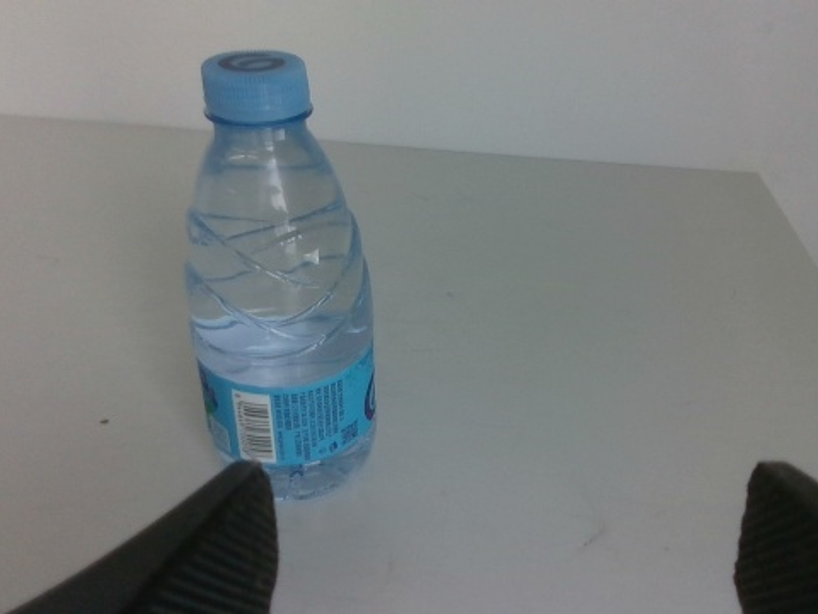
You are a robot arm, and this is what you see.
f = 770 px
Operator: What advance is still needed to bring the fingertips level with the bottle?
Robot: 138 millimeters
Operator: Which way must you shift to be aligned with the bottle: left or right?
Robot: Left
